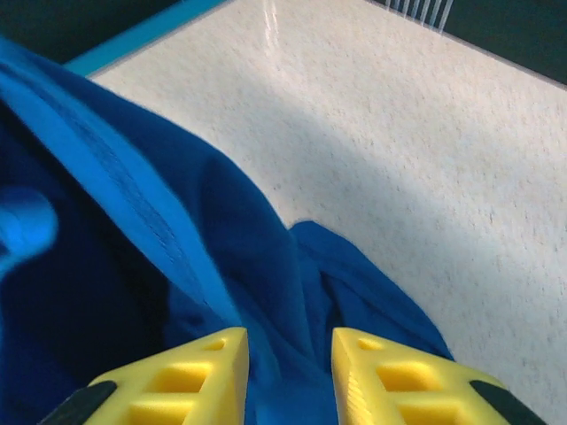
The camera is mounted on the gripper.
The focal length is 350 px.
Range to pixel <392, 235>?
Approximately 39.5 cm

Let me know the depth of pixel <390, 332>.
Approximately 31.7 cm

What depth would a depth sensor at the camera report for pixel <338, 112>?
Approximately 50.0 cm

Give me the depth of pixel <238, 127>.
Approximately 49.7 cm

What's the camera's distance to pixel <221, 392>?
Approximately 6.2 cm

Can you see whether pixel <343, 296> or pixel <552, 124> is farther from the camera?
Pixel <552, 124>

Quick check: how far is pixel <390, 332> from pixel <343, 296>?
Approximately 5.4 cm

